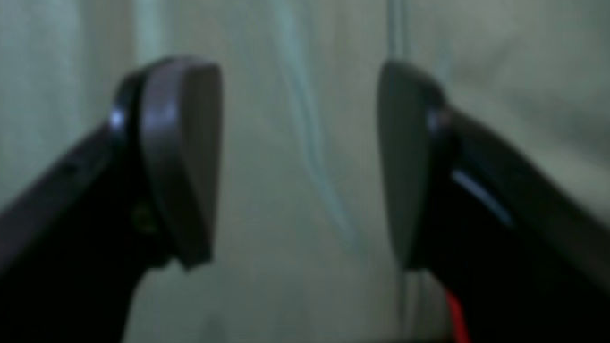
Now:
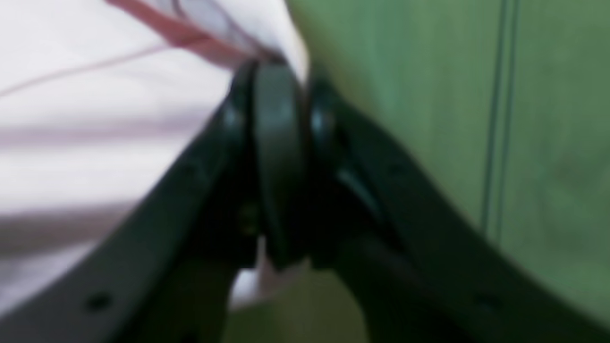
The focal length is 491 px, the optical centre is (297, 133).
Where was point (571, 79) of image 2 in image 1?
out of view
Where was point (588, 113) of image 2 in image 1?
[479, 16]
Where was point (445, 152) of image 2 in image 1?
[349, 63]
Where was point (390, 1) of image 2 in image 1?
out of view
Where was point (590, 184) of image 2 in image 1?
[490, 80]
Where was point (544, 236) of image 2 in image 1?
hidden
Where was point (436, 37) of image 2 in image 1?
out of view
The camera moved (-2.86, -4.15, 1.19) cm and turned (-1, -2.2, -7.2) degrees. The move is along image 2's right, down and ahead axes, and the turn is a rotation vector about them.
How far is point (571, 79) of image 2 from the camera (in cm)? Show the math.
Same point in image 1: out of view, so can't triangulate
Depth by eye ≈ 23.0 cm
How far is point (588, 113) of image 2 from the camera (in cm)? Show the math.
Same point in image 1: (479, 16)
Lens distortion: small
With the camera's turn undone = (479, 16) rotated by (1, 2.2, 7.2) degrees = (516, 30)
Parallax in y = 30 − 113 = -83 px
Pixels from centre = 30 − 133 = -103 px
Depth = (focal length × move down − pixels from centre × move ahead) ÷ parallax = (491 × (-4.15) − (-103) × 1.19) ÷ (-83) = (-2037.65 − (-122.57)) ÷ (-83) = -1915.08 ÷ (-83) = 23.1 cm
